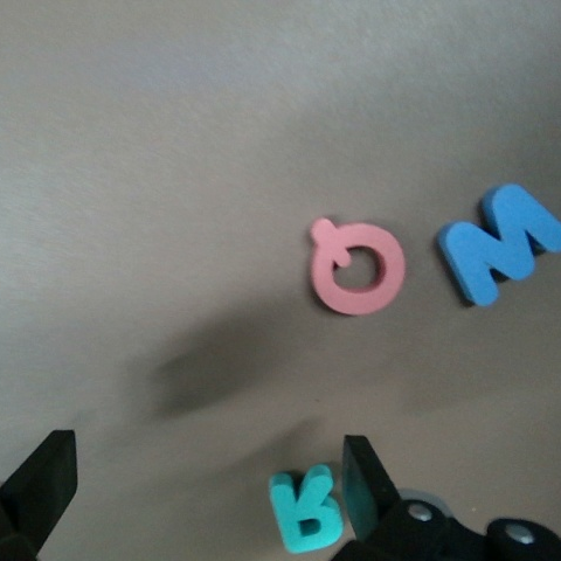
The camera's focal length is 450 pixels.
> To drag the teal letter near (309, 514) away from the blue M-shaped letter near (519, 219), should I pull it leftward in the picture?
Yes.
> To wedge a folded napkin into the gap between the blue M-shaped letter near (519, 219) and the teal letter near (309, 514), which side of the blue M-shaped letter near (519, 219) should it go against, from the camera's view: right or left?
Left.
